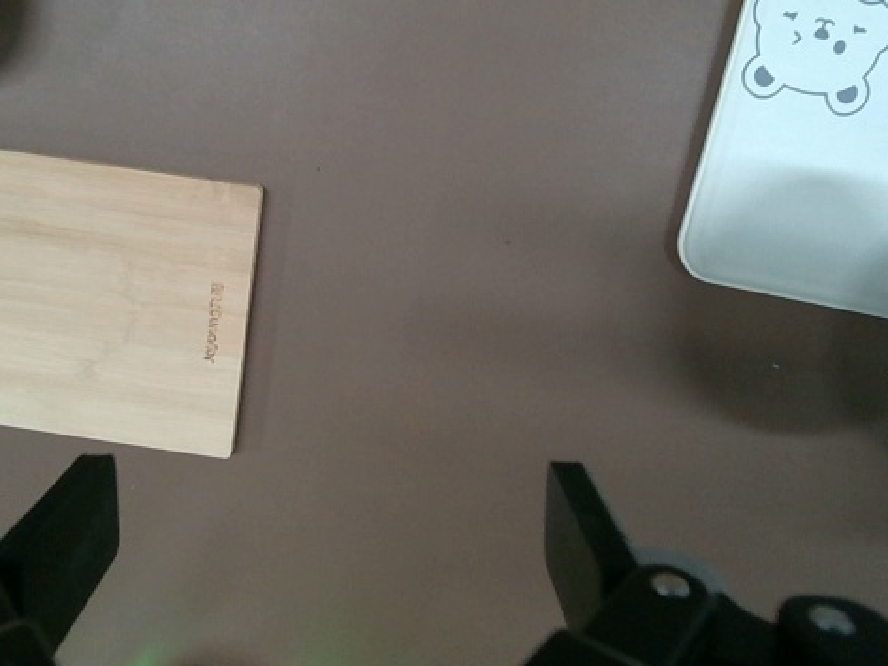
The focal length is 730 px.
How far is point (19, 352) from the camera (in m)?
0.61
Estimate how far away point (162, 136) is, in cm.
59.4
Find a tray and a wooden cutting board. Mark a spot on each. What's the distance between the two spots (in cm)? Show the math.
Tray: pixel (843, 143), depth ~ 58.6 cm
Wooden cutting board: pixel (53, 294), depth ~ 60.5 cm
Difference across the image ~ 65.9 cm
Depth difference = 60.5 - 58.6 = 1.9 cm
Total distance = sqrt(difference across the image**2 + depth difference**2) = sqrt(65.9**2 + 1.9**2) = 65.9 cm
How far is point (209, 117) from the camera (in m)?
0.59
